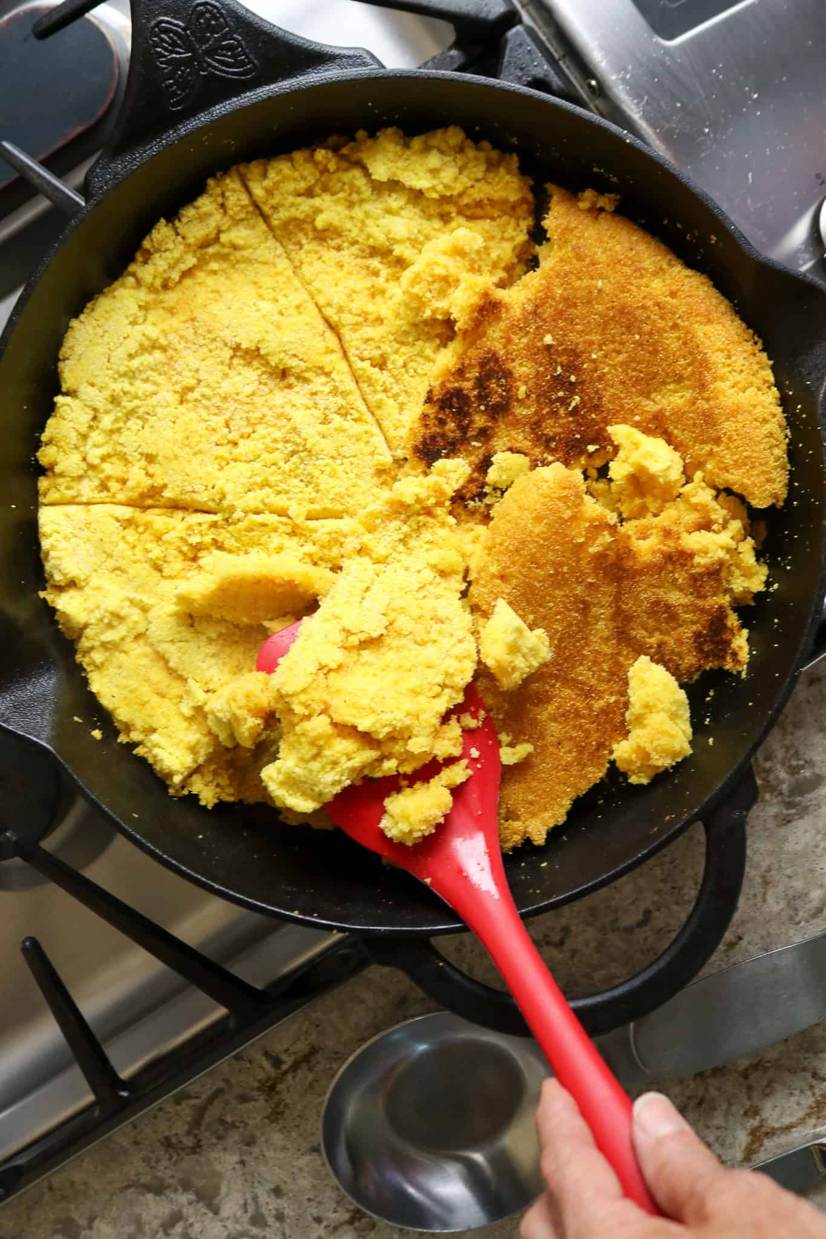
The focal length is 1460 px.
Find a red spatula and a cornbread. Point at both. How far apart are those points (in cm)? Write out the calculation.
Red spatula: at (494, 916), depth ≈ 50.0 cm
Cornbread: at (405, 482), depth ≈ 51.7 cm
Difference in the image plane ≈ 15.4 cm
Depth difference = 51.7 - 50.0 = 1.7 cm
Straight-line distance = sqrt(difference in the image plane^2 + depth difference^2) = sqrt(15.4^2 + 1.7^2) = 15.5 cm
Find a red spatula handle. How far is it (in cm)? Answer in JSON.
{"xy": [560, 1036], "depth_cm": 46.8}
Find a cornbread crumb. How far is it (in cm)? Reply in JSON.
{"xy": [653, 723], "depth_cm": 52.2}
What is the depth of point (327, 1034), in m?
0.60
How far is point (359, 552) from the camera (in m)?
0.52
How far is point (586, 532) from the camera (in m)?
0.52
